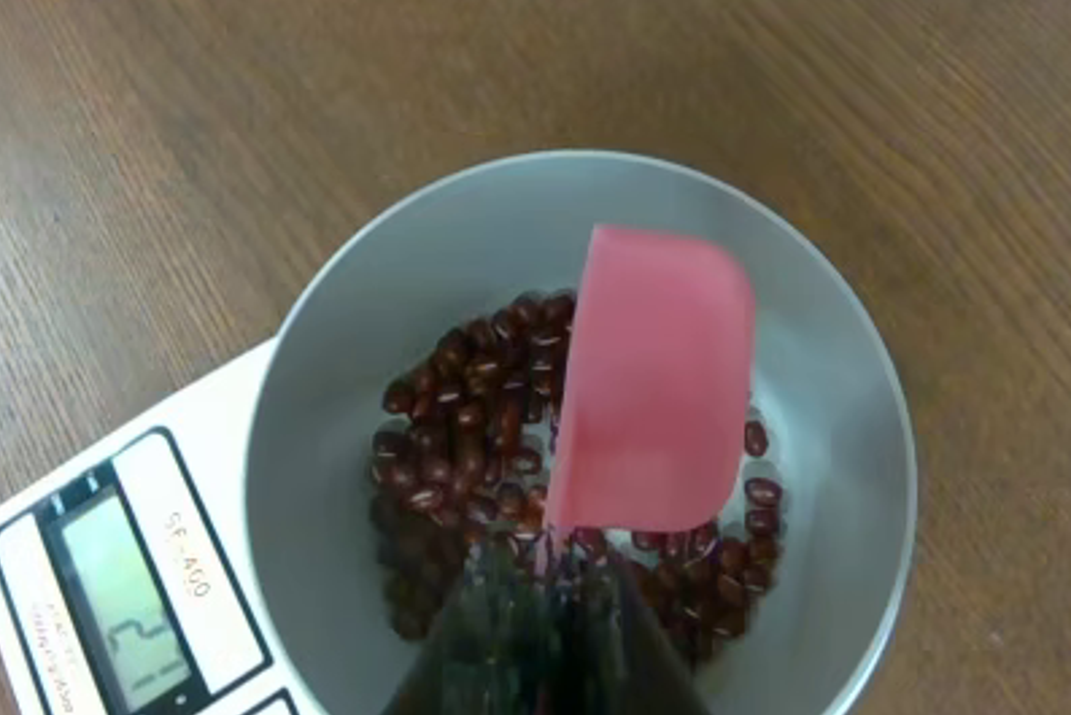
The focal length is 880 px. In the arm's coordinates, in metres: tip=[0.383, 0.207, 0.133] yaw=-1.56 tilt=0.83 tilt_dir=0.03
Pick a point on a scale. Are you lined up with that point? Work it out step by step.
Scale: at (144, 659)
Going straight down, the gripper lands at: (577, 620)
Offset right in the picture: about -0.104 m
Offset up in the picture: about -0.011 m
Picture right, in the arm's axes = (cos(yaw), sin(yaw)) = (cos(-1.56), sin(-1.56)) = (0.011, -1.000)
Picture up, in the arm's axes = (-sin(yaw), cos(yaw)) = (1.000, 0.011)
Move = offset right * picture right + offset up * picture up = -0.104 * (0.011, -1.000) + (-0.011) * (1.000, 0.011) = (-0.012, 0.104) m
Target = tip + move = (0.383, 0.207) + (-0.012, 0.104) = (0.371, 0.311) m
Distance to move = sqrt((-0.012)^2 + 0.104^2) = 0.105 m
Lined up (within 0.02 m)? 0.105 >= 0.02, so no
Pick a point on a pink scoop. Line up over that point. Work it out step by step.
Pink scoop: at (640, 492)
Going straight down, the gripper lands at: (577, 620)
Offset right in the picture: about 0.008 m
Offset up in the picture: about 0.011 m
Picture right, in the arm's axes = (cos(yaw), sin(yaw)) = (cos(-1.56), sin(-1.56)) = (0.011, -1.000)
Picture up, in the arm's axes = (-sin(yaw), cos(yaw)) = (1.000, 0.011)
Move = offset right * picture right + offset up * picture up = 0.008 * (0.011, -1.000) + 0.011 * (1.000, 0.011) = (0.011, -0.008) m
Target = tip + move = (0.383, 0.207) + (0.011, -0.008) = (0.394, 0.199) m
Distance to move = sqrt(0.011^2 + (-0.008)^2) = 0.014 m
Lined up before moving (within 0.02 m)? 0.014 < 0.02, so yes
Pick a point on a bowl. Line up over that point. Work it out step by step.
Bowl: at (478, 241)
Going straight down, the gripper lands at: (577, 620)
Offset right in the picture: about -0.021 m
Offset up in the picture: about 0.075 m
Picture right, in the arm's axes = (cos(yaw), sin(yaw)) = (cos(-1.56), sin(-1.56)) = (0.011, -1.000)
Picture up, in the arm's axes = (-sin(yaw), cos(yaw)) = (1.000, 0.011)
Move = offset right * picture right + offset up * picture up = -0.021 * (0.011, -1.000) + 0.075 * (1.000, 0.011) = (0.075, 0.022) m
Target = tip + move = (0.383, 0.207) + (0.075, 0.022) = (0.458, 0.229) m
Distance to move = sqrt(0.075^2 + 0.022^2) = 0.078 m
Lined up before moving (within 0.02 m)? 0.078 >= 0.02, so no
